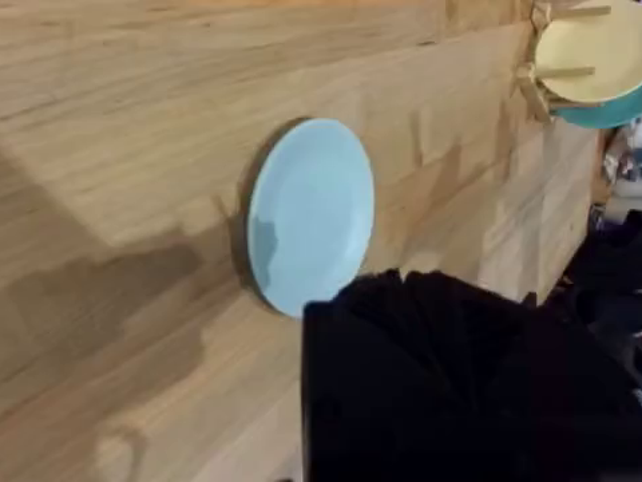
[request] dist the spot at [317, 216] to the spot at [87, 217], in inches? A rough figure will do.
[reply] Somewhere around 5 in.
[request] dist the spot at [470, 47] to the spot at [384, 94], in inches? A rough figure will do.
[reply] Somewhere around 6 in.
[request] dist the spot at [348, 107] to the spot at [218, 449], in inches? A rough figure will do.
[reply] Somewhere around 8 in.
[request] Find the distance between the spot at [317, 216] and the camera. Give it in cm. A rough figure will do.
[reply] About 29 cm from the camera.
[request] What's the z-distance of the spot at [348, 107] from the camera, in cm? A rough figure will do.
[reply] Estimated at 30 cm.
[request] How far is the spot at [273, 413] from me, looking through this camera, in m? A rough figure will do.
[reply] Close to 0.29 m.
